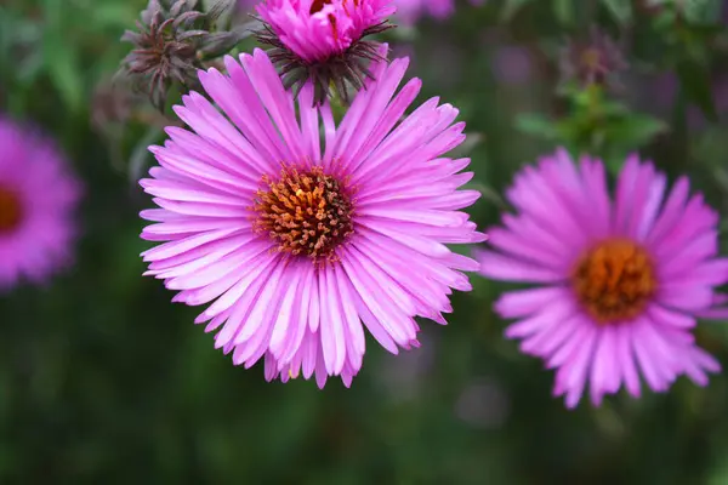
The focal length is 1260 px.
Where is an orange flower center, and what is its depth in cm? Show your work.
Location: (305, 212)
Edge pixels: (257, 190), (350, 234)
Apparent span = √((350 - 257)² + (234 - 190)²) = 103 px
Actual span ≈ 1.4 cm
Distance from the camera = focal length · actual span / apparent span = 1260 · 1.4 / 103 = 17.1 cm
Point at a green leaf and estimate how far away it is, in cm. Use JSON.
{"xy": [635, 131], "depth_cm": 18.6}
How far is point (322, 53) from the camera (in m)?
0.151
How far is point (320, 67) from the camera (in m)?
0.153
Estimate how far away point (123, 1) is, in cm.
21.9
